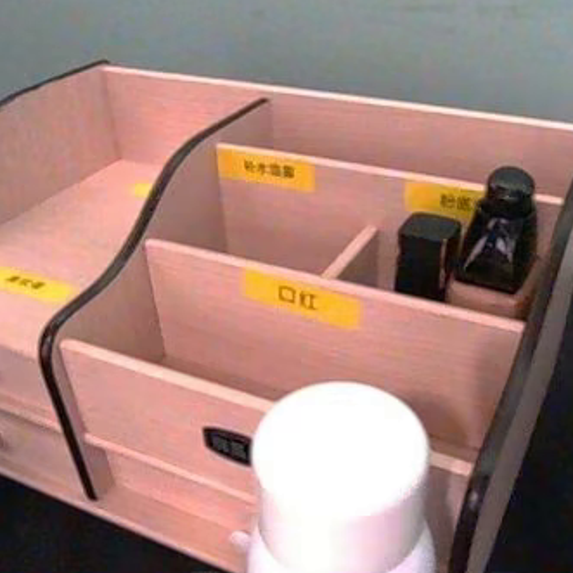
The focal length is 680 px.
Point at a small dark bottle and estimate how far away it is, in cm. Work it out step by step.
Position in the image: (499, 239)
Edge pixels: (488, 287), (521, 170)
Size in pixels = √((521 − 488)² + (287 − 170)²) = 122 px
Physical size ≈ 4.1 cm
Depth = focal length × physical size / size in pixels = 680 × 4.1 / 122 = 22.9 cm
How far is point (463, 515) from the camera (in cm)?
19.0
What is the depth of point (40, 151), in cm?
35.8
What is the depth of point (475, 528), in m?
0.19
